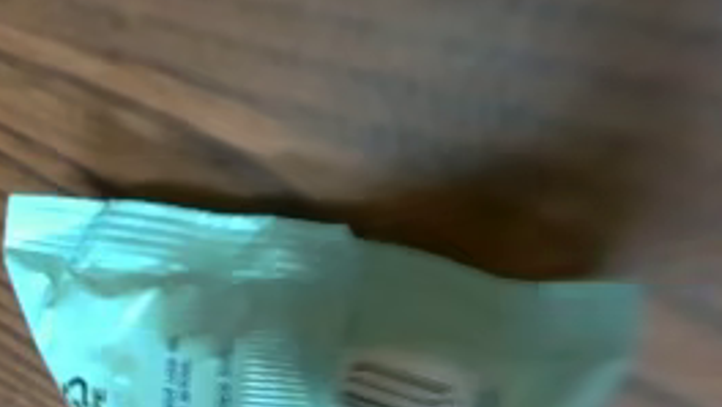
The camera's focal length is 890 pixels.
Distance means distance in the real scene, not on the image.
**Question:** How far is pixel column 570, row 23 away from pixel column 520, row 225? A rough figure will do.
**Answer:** Straight line: 3cm.

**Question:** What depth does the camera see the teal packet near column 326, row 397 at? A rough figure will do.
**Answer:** Estimated at 13cm.

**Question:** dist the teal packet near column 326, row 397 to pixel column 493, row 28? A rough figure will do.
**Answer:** Estimated: 6cm.

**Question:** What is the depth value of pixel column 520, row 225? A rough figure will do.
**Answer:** 13cm.

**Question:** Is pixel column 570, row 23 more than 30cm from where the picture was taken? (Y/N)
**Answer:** N

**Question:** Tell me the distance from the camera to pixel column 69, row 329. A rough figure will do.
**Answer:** 13cm or so.

